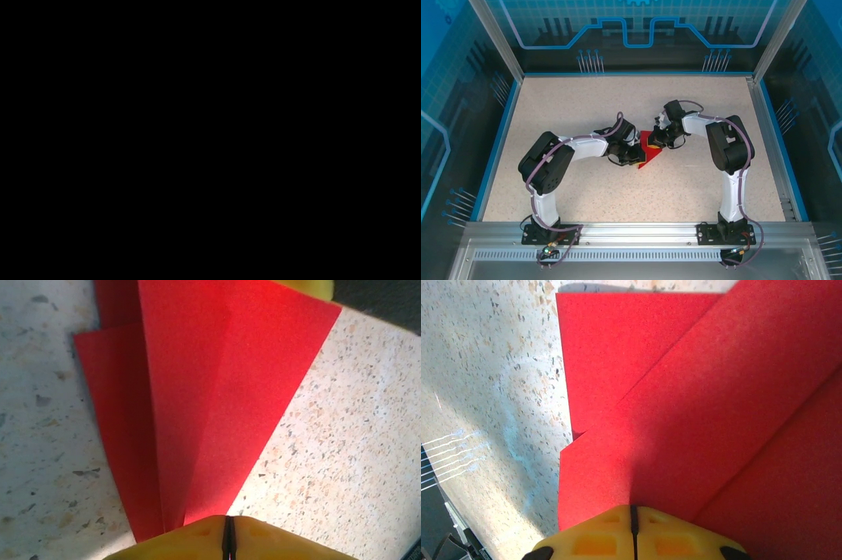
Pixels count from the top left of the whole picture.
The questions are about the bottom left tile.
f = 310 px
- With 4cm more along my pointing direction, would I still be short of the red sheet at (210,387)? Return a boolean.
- False
